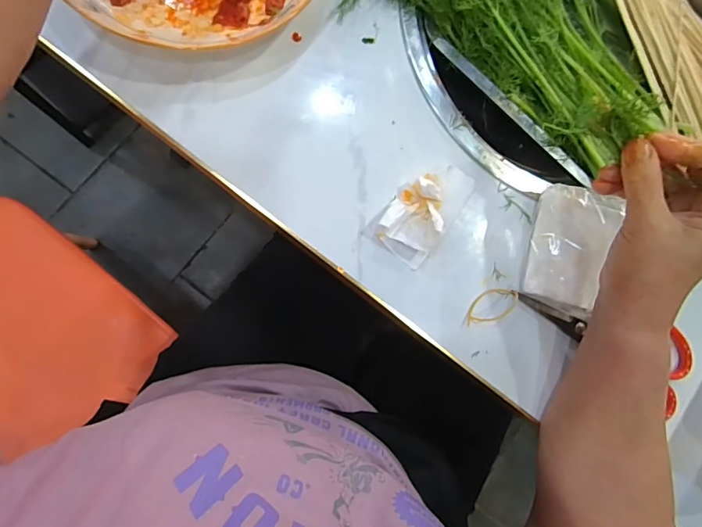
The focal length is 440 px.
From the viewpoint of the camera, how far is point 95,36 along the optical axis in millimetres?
355

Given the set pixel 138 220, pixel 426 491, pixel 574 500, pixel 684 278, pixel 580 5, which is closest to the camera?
pixel 684 278

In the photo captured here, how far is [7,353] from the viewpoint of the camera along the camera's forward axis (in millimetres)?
552

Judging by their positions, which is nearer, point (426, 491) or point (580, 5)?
point (426, 491)

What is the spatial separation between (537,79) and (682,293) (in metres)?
0.227

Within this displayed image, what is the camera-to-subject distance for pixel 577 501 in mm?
331

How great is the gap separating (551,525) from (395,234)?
26.1 cm

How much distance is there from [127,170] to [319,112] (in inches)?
32.94

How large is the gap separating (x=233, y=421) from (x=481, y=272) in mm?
236

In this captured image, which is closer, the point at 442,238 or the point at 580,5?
the point at 442,238

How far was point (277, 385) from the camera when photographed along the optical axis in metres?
0.456

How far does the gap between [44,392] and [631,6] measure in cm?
79.3

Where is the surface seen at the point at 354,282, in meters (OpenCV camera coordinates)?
(0.003, 0.016, 0.371)

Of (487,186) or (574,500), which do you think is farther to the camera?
(487,186)

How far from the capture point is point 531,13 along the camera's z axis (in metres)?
0.402

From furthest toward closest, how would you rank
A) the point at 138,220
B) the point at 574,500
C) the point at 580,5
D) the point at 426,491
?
the point at 138,220
the point at 580,5
the point at 426,491
the point at 574,500

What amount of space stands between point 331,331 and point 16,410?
0.404m

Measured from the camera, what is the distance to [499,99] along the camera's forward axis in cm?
41.5

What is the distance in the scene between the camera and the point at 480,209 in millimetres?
393

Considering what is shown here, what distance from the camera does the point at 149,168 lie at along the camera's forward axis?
1036 millimetres

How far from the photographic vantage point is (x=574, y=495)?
33.3 cm

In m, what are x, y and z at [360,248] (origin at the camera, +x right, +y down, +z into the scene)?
(0.008, -0.013, 0.374)

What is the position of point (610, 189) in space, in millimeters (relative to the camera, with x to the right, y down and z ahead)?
(188, -54, 320)
